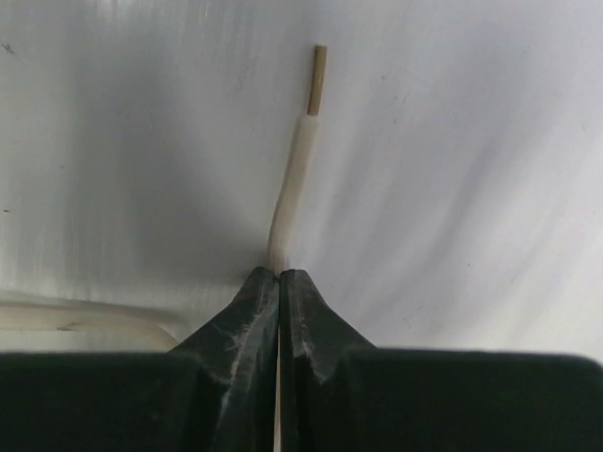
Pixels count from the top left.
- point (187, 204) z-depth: 0.120 metres
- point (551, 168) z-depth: 0.202 metres
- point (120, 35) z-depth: 0.090 metres
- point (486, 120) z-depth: 0.162 metres
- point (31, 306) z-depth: 0.111 metres
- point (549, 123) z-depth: 0.183 metres
